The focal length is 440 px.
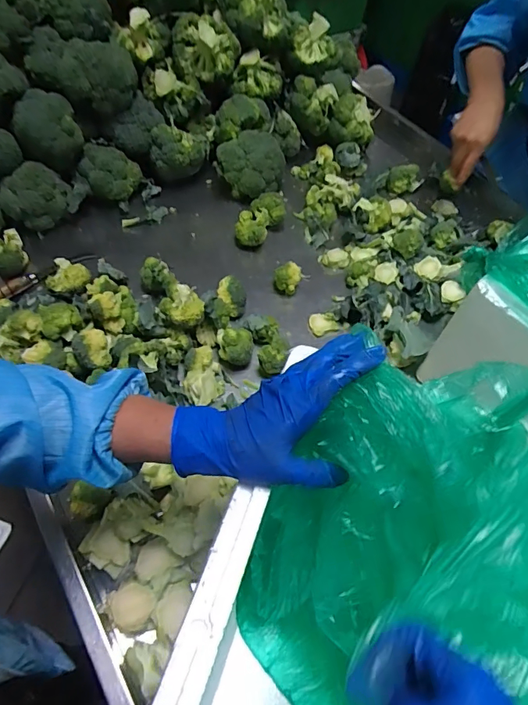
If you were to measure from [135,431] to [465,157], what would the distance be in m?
0.795

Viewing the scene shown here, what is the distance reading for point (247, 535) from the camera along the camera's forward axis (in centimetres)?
34.0

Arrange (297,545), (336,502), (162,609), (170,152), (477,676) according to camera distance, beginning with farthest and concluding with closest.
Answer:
(170,152) → (162,609) → (297,545) → (336,502) → (477,676)

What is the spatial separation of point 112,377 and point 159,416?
0.053 metres

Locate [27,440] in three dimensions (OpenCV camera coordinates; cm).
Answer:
(-18.3, 6.8, 34.2)

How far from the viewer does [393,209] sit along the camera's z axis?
94.2 centimetres

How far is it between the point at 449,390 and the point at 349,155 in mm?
743

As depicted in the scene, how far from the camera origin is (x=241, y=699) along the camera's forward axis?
1.470 ft

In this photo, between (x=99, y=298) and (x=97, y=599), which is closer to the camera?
(x=97, y=599)

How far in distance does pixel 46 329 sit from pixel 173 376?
197 millimetres

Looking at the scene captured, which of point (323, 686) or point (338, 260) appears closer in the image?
point (323, 686)

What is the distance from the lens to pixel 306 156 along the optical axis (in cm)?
108.3

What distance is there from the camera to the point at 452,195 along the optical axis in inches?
41.20

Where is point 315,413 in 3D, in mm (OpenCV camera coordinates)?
(42, 49, 359)

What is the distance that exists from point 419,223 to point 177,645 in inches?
34.63

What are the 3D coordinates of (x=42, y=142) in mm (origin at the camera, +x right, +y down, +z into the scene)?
(-401, -380, 798)

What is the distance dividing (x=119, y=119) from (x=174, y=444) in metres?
0.756

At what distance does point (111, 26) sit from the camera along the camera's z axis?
822mm

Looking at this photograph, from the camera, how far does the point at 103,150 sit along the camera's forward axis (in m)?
0.853

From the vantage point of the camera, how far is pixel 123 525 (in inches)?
21.04

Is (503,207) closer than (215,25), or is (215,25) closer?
(215,25)

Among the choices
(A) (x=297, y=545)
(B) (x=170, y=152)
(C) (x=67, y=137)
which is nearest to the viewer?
(A) (x=297, y=545)

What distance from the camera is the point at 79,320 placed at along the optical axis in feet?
2.178
